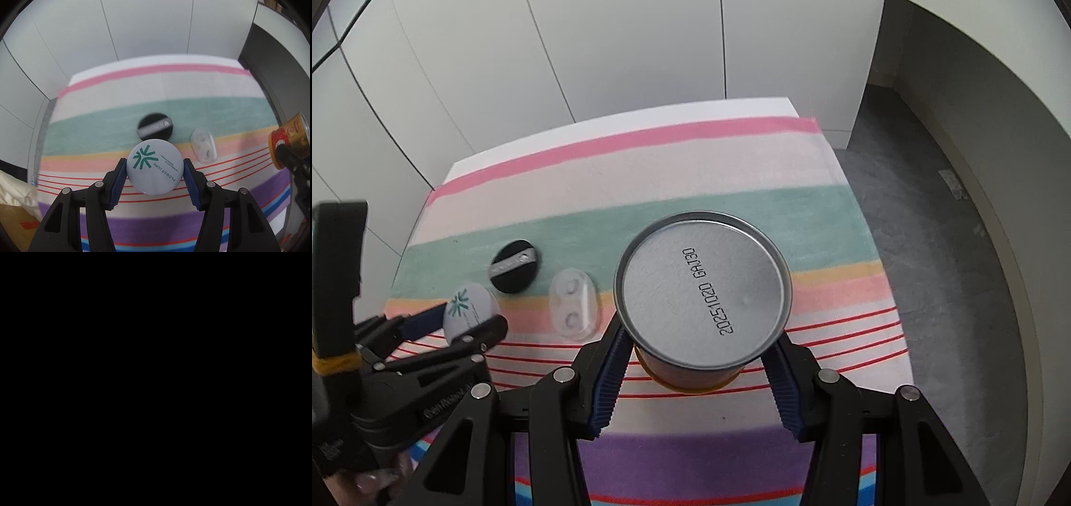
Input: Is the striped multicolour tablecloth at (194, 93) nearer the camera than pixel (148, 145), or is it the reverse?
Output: Pixel (148, 145).
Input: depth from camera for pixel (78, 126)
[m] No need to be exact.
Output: 0.21 meters.
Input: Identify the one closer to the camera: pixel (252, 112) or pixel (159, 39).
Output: Pixel (252, 112).
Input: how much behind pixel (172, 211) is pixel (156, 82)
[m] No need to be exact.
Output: 0.09 meters.
